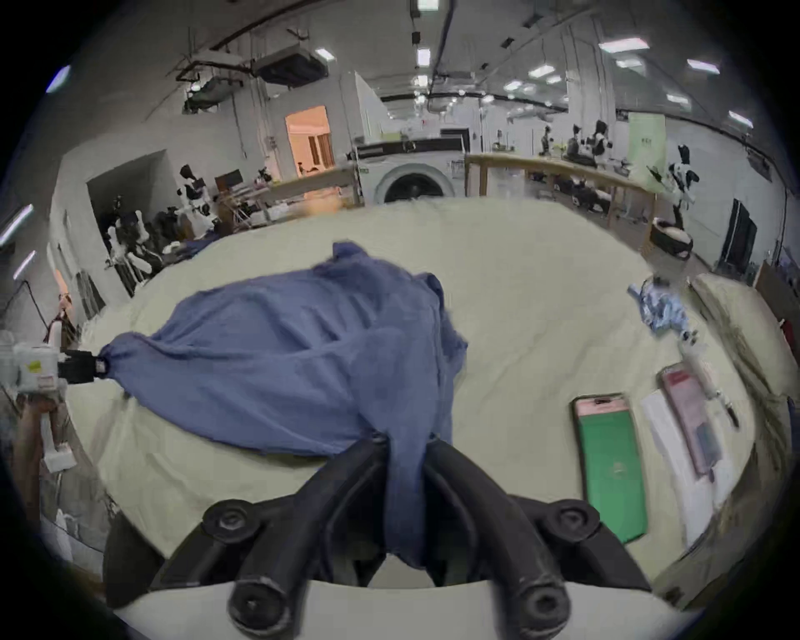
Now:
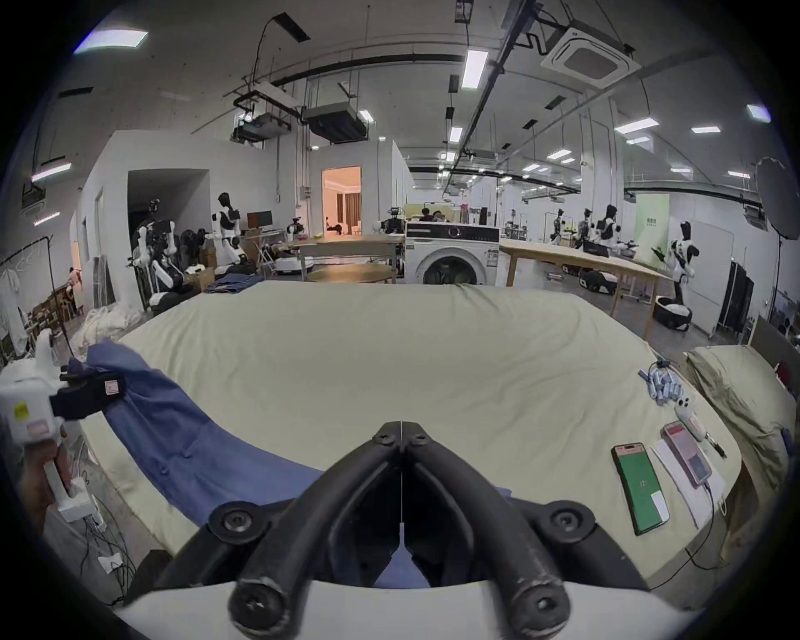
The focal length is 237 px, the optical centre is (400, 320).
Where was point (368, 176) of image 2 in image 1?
[335, 114]
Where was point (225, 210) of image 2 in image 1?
[189, 182]
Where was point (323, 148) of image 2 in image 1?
[282, 94]
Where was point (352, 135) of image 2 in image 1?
[310, 76]
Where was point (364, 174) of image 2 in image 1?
[330, 113]
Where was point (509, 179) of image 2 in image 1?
[491, 99]
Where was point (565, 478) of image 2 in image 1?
[478, 445]
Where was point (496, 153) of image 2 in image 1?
[472, 73]
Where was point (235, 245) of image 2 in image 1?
[206, 212]
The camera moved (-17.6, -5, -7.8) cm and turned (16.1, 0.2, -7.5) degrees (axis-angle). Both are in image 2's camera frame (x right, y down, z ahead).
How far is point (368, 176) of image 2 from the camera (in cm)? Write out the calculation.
Match in image 1: (335, 114)
Lens distortion: too large to triangulate
Depth ≈ 549.9 cm
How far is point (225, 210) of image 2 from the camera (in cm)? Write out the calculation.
Match in image 1: (189, 182)
Lens distortion: too large to triangulate
Depth ≈ 279.2 cm
